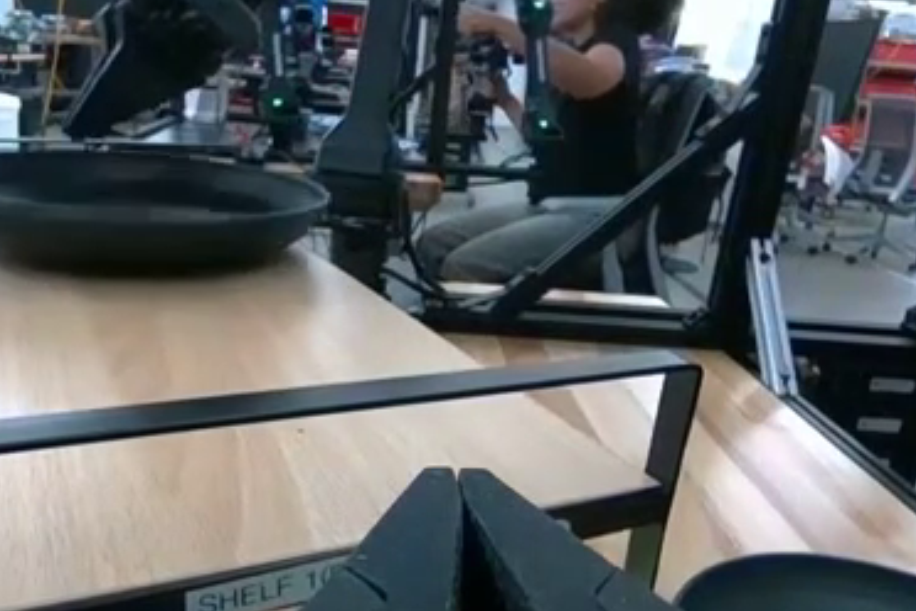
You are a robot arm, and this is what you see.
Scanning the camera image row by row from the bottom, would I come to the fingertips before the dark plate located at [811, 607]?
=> No
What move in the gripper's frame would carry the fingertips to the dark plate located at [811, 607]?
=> Right 19.4 centimeters, down 18.7 centimeters and forward 22.9 centimeters
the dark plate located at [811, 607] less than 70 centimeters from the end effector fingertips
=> Yes
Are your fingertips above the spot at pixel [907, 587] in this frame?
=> Yes
